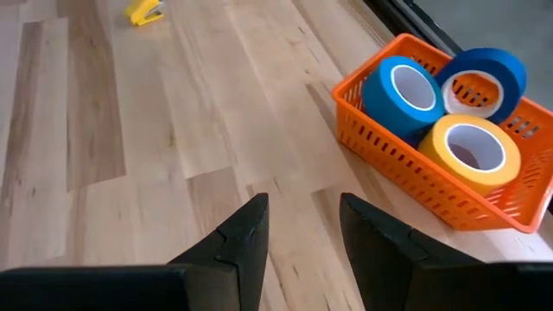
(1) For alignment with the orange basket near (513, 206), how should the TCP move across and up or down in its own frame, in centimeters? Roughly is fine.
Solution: 15cm to the right / 4cm down
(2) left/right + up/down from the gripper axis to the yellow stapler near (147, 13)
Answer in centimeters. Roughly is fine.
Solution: 17cm to the left / 10cm up
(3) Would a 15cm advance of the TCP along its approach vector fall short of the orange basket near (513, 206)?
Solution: No
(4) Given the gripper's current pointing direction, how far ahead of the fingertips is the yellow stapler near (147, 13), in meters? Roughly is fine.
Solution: Approx. 0.26m
